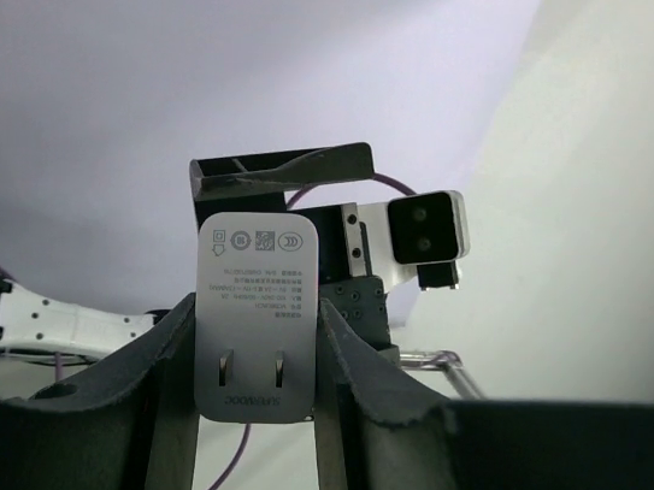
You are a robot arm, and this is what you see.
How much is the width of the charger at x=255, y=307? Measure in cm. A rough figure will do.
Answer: 3 centimetres
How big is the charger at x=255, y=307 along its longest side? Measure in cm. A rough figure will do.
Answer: 5 centimetres
